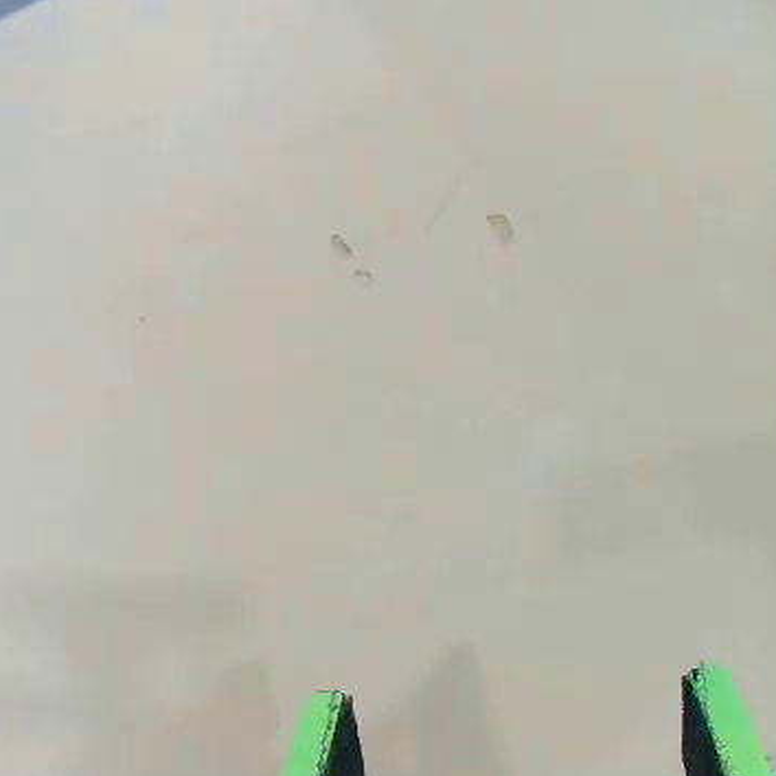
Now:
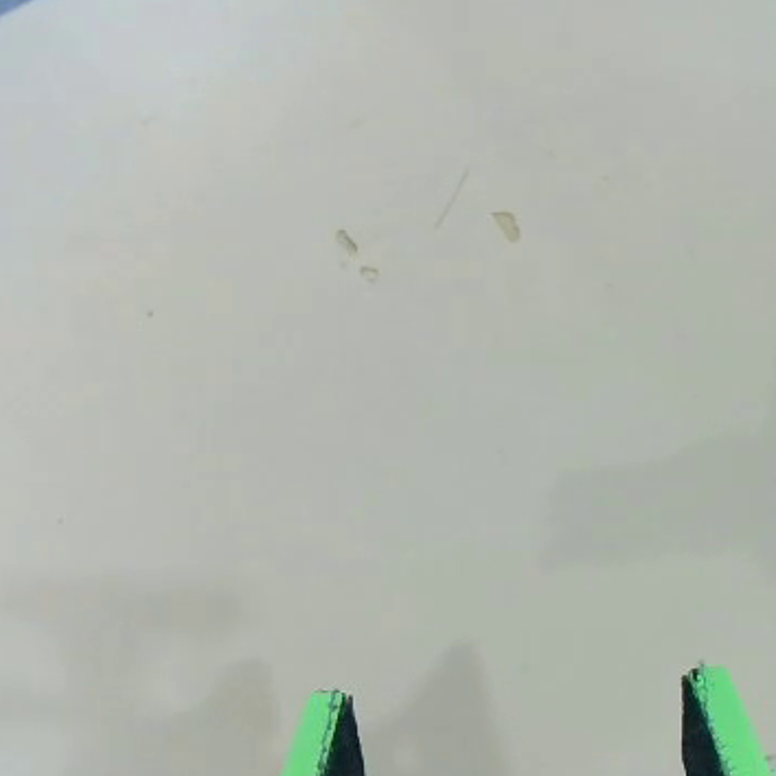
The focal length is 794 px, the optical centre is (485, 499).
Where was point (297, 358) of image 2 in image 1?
[294, 361]
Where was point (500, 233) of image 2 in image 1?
[497, 236]
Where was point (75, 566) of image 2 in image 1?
[74, 568]
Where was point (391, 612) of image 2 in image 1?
[388, 614]
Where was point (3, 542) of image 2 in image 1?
[2, 544]
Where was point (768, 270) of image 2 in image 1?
[763, 273]
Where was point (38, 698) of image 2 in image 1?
[36, 699]
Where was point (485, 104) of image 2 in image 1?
[482, 108]
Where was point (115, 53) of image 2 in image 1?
[113, 57]
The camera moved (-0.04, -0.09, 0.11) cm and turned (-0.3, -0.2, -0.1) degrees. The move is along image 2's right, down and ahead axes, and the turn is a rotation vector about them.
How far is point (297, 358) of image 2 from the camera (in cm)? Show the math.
Same point in image 1: (294, 361)
Lens distortion: small
Corrected for the turn = (294, 361) rotated by (0.3, 0.2, 0.1) degrees = (297, 356)
Disparity in y = 356 − 358 = -2 px, too small to triangulate
Estimated depth ≈ 26.0 cm
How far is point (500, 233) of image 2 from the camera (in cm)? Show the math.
Same point in image 1: (497, 236)
Lens distortion: too large to triangulate
Estimated depth ≈ 27.9 cm
